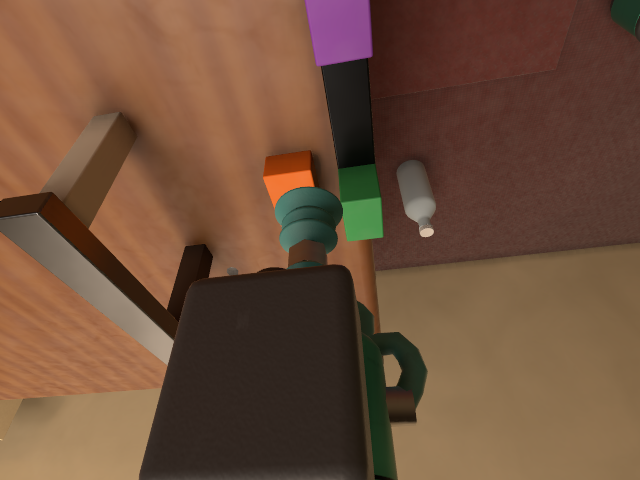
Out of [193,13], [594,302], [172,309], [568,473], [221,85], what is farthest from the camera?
[594,302]

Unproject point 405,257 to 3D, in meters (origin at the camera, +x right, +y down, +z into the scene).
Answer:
(0.397, 0.081, 1.714)

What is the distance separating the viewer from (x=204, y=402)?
0.179ft

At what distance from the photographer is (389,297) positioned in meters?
1.688

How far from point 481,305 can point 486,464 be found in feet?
1.985

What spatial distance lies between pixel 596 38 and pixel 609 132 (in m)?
0.360

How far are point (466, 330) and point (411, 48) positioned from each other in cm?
109.9

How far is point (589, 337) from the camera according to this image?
4.689ft

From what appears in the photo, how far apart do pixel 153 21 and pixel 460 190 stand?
1.292m

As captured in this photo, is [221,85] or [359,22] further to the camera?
[221,85]

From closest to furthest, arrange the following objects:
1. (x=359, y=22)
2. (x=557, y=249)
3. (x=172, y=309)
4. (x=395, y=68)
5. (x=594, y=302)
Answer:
(x=359, y=22)
(x=172, y=309)
(x=395, y=68)
(x=594, y=302)
(x=557, y=249)

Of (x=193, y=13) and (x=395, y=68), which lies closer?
(x=193, y=13)

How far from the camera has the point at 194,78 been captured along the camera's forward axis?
33.0 cm

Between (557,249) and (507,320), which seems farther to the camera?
(557,249)

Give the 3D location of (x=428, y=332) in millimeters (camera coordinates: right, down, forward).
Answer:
(456, 388, 1551)

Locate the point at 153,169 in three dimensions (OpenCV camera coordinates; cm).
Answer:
(-18.3, -7.8, 40.6)

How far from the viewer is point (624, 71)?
41.76 inches

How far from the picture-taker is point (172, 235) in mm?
490

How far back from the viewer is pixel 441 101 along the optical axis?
1.124 m

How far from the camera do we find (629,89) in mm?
1102

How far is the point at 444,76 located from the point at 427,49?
9.9 centimetres

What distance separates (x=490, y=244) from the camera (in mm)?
1649

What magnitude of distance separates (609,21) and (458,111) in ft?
1.342
